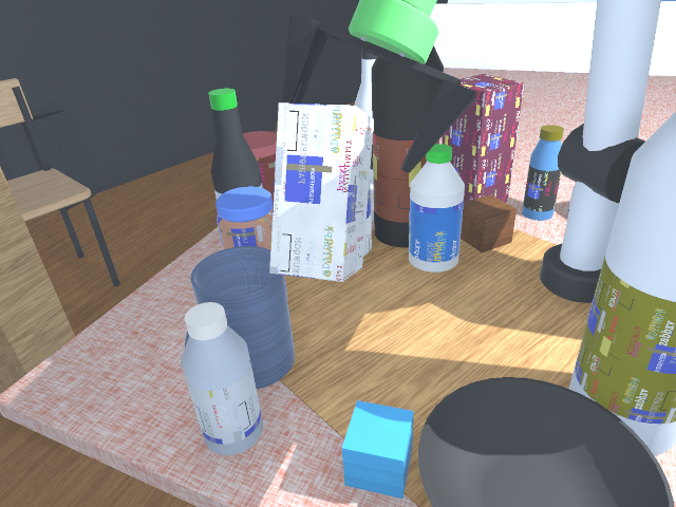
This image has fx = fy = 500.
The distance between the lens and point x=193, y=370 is 38.1 centimetres.
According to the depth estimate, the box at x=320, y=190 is 38.9 centimetres from the camera.
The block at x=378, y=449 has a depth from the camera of 36.9 centimetres.
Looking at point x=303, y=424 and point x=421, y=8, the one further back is point x=303, y=424.
